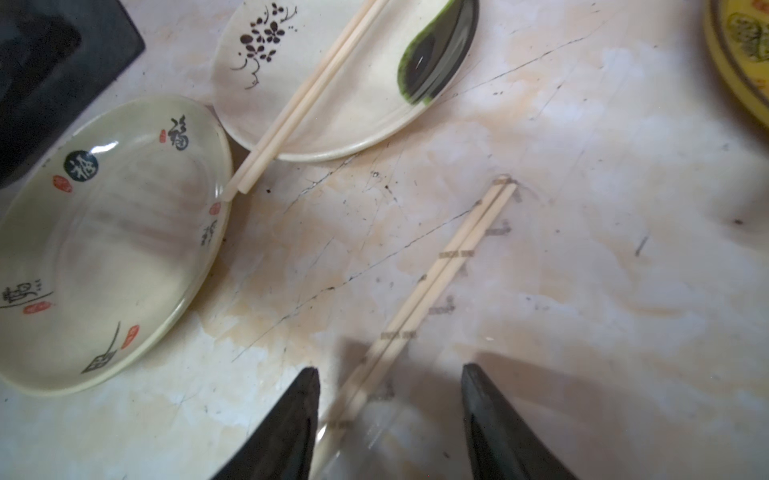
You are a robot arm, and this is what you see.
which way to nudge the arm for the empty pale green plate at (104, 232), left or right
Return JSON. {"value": "left"}
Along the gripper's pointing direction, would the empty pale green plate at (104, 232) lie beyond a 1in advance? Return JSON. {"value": true}
